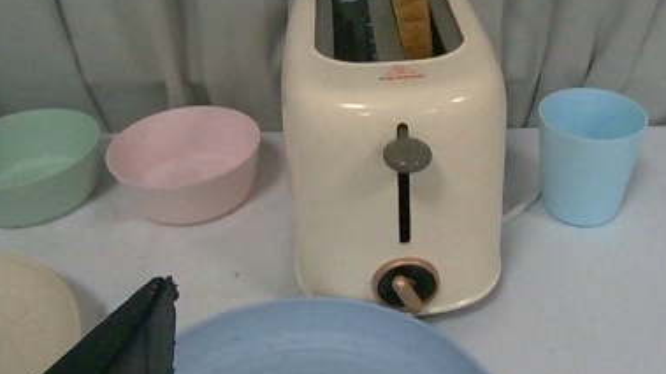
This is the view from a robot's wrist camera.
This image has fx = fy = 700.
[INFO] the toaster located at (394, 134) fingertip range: 262 millimetres
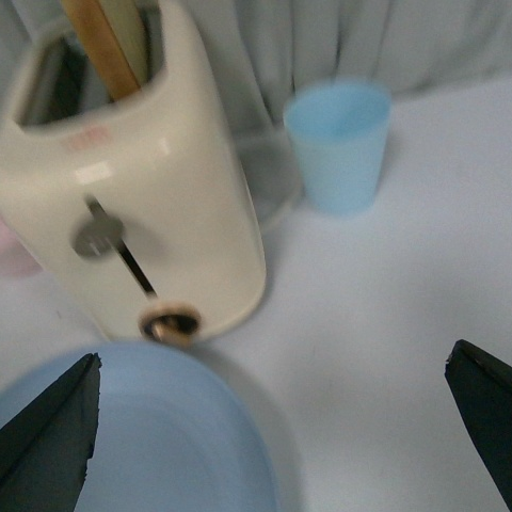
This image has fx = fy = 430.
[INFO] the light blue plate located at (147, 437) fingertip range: 193 millimetres
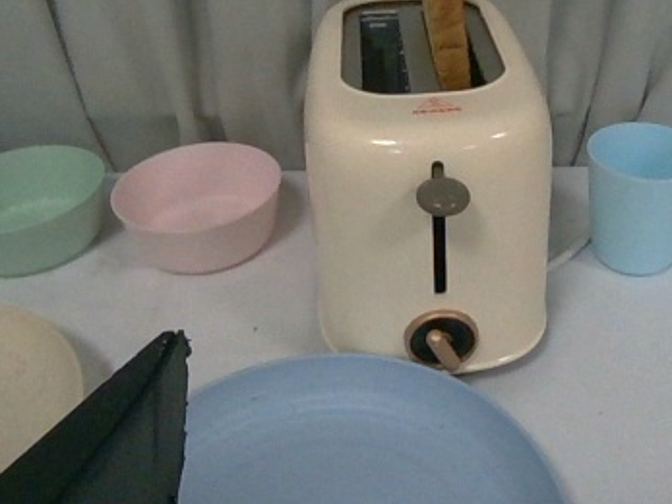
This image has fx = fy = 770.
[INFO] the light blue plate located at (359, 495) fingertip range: 301 millimetres
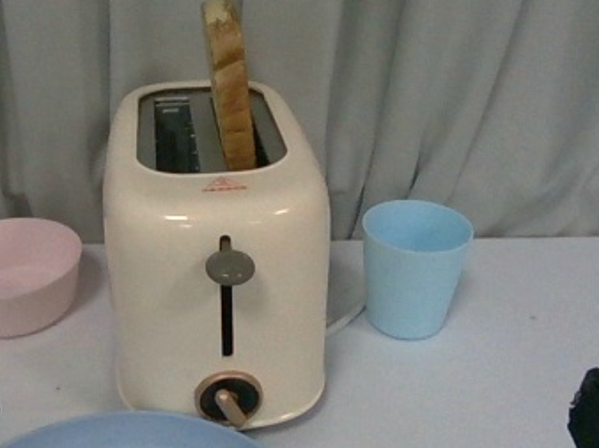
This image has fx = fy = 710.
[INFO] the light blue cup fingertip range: 400 millimetres
